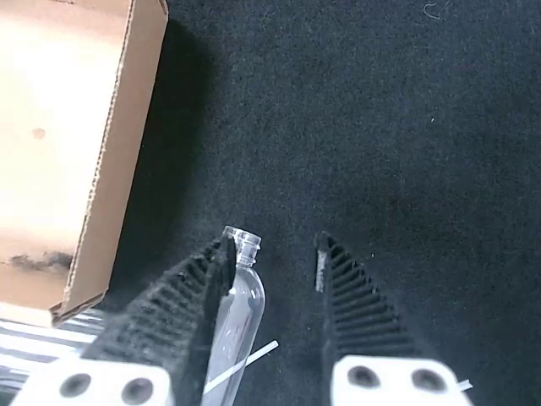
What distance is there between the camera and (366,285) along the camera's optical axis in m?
0.103

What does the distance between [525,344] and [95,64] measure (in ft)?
0.863

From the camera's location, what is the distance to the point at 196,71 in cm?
20.1

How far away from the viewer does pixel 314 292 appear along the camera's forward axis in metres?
0.193

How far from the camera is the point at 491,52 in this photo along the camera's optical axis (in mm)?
202

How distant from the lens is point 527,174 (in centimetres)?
19.9

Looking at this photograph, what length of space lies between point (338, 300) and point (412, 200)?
0.116 m

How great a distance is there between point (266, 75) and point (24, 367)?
0.192 m

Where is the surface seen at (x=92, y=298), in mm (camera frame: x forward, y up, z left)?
(173, -45, 77)

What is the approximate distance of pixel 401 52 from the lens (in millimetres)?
202

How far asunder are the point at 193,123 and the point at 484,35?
0.160 meters

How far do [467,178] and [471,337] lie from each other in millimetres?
81

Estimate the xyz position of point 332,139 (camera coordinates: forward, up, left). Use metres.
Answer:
(0.199, 0.030, -0.035)

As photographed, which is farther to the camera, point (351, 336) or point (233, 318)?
point (233, 318)

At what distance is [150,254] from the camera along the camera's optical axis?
195 millimetres

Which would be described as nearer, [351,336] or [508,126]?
[351,336]

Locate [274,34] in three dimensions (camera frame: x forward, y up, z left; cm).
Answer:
(20.2, 8.6, -0.5)

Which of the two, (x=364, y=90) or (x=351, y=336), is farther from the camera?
(x=364, y=90)

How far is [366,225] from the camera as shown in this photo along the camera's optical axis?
0.644 ft

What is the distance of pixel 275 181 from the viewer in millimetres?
197

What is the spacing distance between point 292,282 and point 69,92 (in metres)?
0.149
